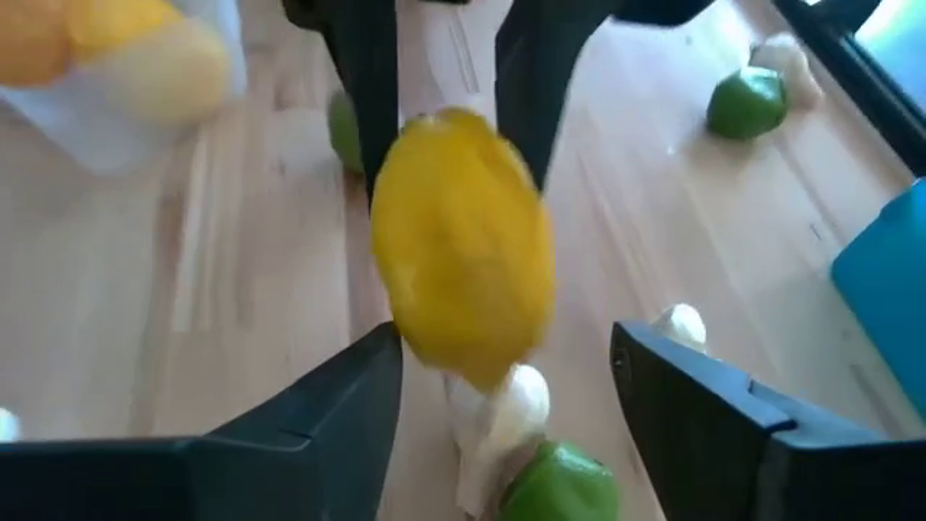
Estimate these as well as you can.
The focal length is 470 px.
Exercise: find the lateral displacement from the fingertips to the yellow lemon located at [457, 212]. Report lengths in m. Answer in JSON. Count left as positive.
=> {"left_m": 0.014}
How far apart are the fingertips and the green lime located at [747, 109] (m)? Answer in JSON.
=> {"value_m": 0.299}
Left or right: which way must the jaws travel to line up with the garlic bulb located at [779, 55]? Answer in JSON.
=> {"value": "right"}
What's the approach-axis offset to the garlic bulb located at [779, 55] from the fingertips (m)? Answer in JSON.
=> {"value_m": 0.280}
